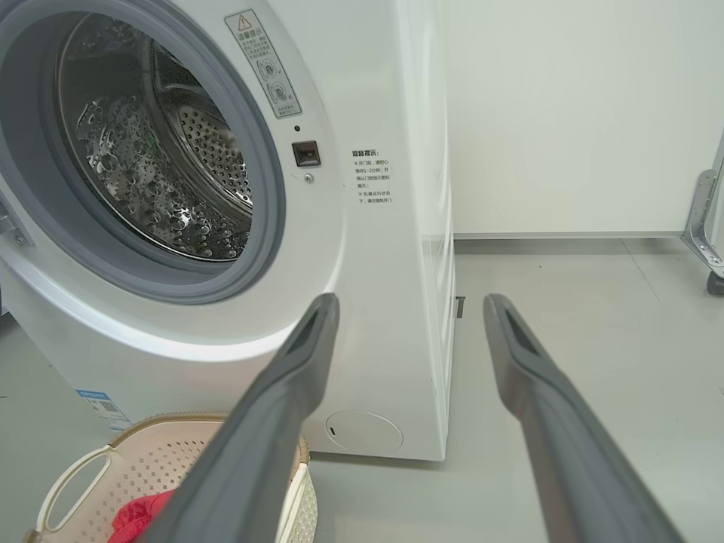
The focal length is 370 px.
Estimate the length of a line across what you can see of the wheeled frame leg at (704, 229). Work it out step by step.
True size: about 23.6 cm
Endpoints: (695, 188), (718, 294)
Size in the image = sqrt((718 - 695)^2 + (294 - 188)^2) = 108 px
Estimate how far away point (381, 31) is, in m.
0.231
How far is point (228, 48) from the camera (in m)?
0.268
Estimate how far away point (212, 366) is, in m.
0.453
